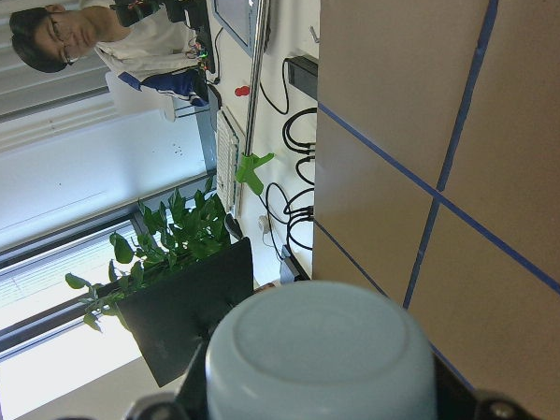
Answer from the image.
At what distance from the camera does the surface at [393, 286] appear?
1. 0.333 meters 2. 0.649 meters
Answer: 2.
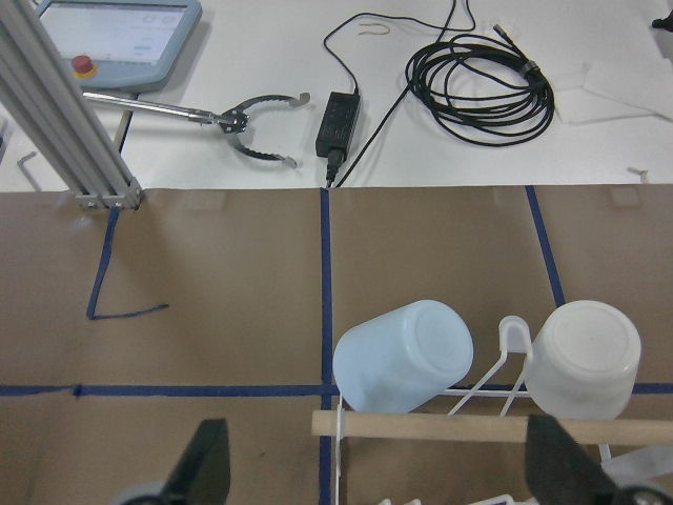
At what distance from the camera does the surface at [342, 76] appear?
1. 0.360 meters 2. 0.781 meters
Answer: 2.
